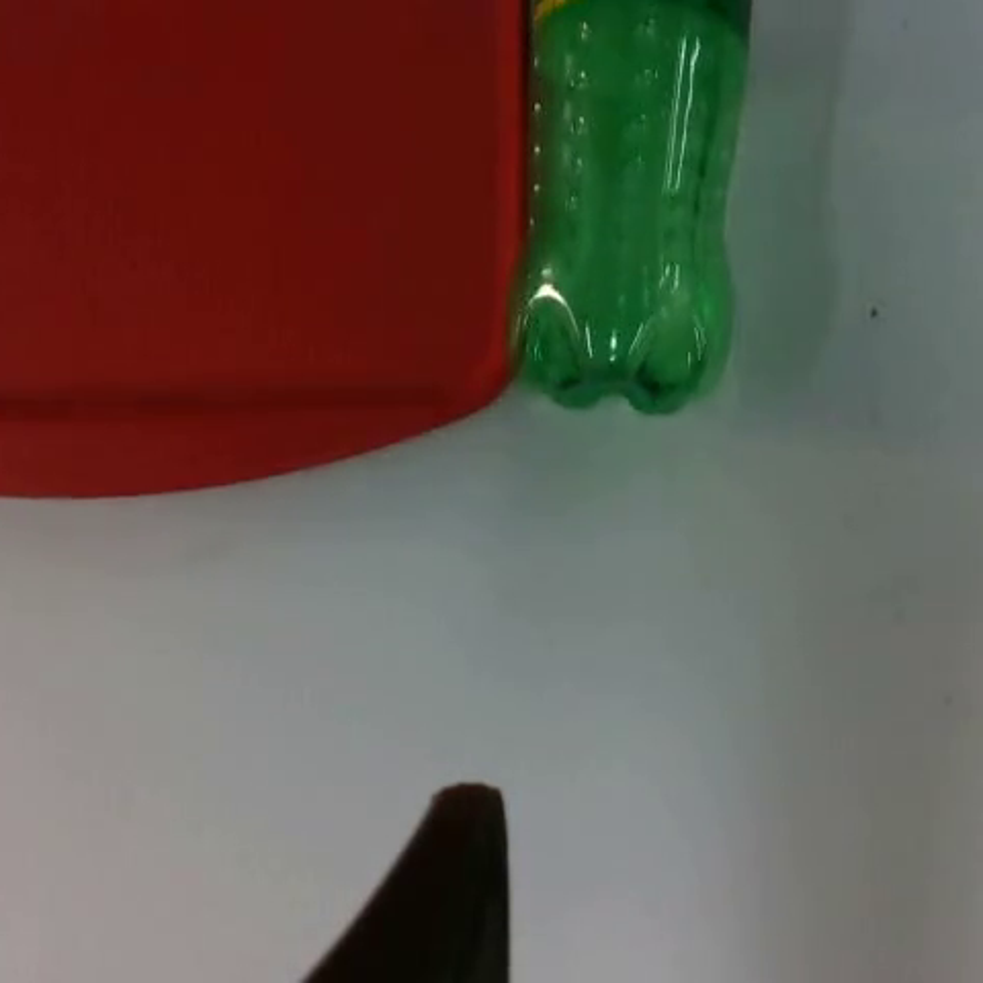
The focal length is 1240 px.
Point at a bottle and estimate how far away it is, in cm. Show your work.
Position in the image: (637, 80)
Edge pixels: (531, 197), (725, 208)
Size in pixels = √((725 - 531)² + (208 - 197)²) = 194 px
Real size ≈ 5.3 cm
Depth = focal length × real size / size in pixels = 1240 × 5.3 / 194 = 33.9 cm
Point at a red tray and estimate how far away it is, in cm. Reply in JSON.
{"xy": [216, 226], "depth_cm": 39.1}
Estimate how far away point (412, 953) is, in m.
0.085
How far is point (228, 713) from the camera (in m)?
0.373
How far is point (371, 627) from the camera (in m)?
0.371
